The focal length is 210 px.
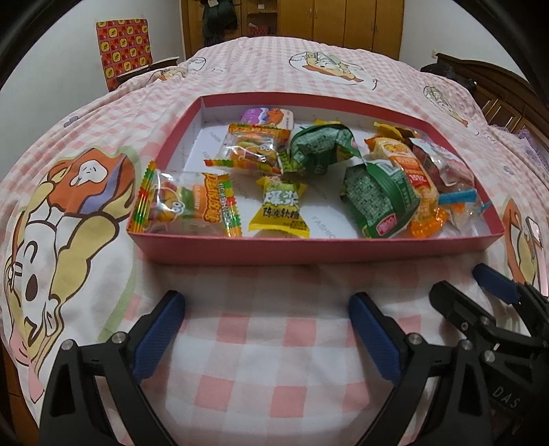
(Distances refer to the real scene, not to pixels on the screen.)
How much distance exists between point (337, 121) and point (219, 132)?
128 millimetres

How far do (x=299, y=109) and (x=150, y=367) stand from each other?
240 mm

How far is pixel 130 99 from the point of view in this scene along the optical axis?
31.4 centimetres

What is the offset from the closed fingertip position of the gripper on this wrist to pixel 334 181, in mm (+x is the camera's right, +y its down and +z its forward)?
(50, -74, 13)

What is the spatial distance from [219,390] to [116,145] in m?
0.252

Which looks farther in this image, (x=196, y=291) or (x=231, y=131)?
(x=231, y=131)

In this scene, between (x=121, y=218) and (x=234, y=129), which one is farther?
(x=234, y=129)

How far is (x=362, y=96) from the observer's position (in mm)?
333

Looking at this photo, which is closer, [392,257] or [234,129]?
[392,257]

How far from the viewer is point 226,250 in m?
0.090

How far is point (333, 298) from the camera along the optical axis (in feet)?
0.337

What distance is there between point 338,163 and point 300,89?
25.2 centimetres

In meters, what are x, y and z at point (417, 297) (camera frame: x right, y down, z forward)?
(0.092, 0.038, 0.100)

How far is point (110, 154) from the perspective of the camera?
172 mm

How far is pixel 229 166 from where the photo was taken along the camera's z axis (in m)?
0.134

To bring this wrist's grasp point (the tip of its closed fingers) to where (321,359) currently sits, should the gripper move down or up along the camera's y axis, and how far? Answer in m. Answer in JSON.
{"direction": "down", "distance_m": 0.025}

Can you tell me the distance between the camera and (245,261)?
0.335ft

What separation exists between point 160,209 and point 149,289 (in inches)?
1.74

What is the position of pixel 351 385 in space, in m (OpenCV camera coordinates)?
(0.041, 0.072, 0.076)

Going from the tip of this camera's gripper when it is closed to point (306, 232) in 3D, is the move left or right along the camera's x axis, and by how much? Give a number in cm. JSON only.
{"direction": "right", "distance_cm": 2.2}

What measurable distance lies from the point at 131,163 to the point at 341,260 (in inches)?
6.56

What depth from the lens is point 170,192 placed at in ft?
0.336

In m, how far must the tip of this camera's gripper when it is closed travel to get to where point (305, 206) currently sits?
0.059

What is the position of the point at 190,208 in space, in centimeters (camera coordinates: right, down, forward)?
(-3.9, -1.4, 10.2)

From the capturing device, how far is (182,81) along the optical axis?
0.374 metres

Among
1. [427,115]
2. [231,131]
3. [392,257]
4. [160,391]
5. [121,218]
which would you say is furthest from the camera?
[427,115]

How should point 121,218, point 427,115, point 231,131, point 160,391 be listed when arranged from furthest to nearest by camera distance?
point 427,115, point 231,131, point 121,218, point 160,391
